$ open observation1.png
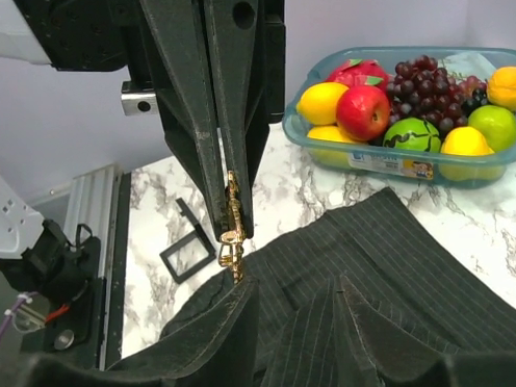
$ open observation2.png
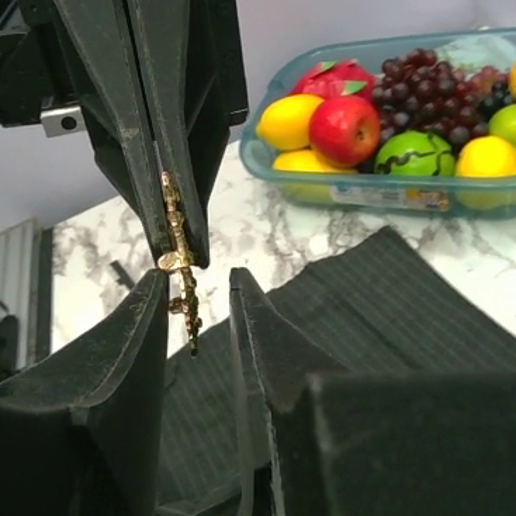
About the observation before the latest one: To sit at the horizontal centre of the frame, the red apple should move left.
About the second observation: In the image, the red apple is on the right.
